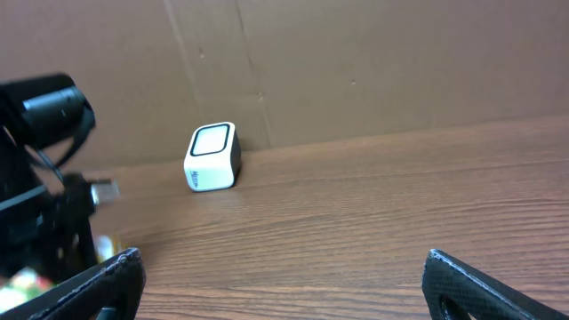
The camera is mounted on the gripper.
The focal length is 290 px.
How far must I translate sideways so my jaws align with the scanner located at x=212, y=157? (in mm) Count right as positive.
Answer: -129
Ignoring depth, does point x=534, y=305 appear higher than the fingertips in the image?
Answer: no
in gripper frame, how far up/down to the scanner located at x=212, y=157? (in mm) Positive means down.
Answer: 143
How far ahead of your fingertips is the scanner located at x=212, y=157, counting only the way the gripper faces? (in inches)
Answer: 16
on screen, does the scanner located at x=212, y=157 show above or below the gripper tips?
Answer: above
